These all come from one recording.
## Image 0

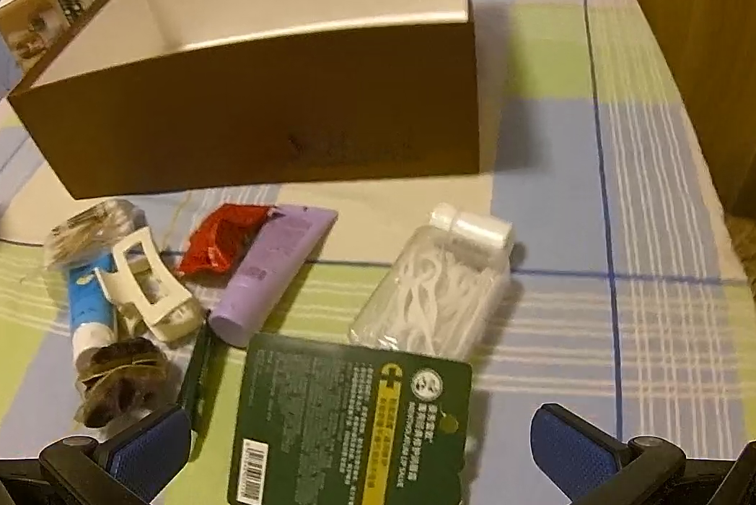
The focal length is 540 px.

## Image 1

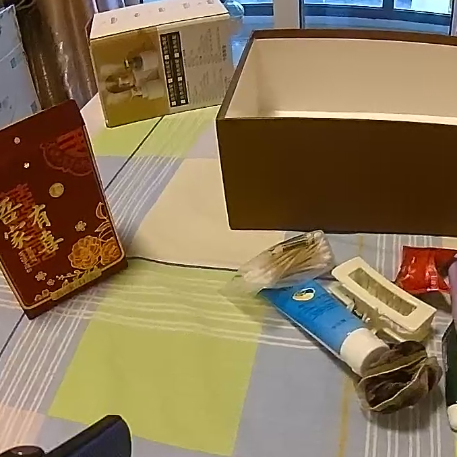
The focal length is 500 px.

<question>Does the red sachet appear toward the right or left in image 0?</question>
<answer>Left</answer>
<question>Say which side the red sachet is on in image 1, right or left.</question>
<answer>Right</answer>
